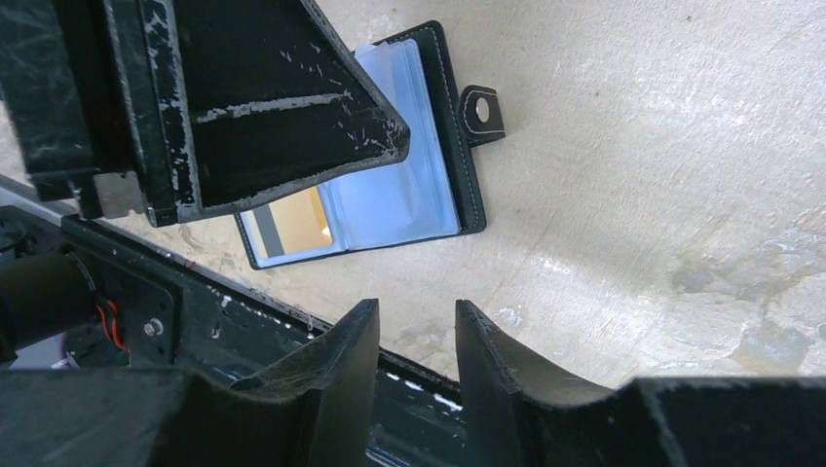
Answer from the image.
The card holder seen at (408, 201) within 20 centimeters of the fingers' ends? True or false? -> true
